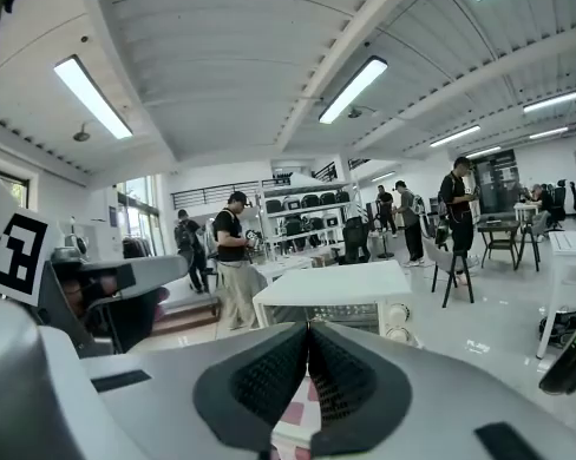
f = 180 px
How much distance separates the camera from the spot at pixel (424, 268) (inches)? 102.5 inches
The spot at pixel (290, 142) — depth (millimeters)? 3326 millimeters
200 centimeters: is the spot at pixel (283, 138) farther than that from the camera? yes
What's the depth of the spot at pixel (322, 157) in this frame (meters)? 3.749 meters
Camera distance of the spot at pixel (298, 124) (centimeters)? 248.0 centimeters
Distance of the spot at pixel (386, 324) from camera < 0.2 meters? no
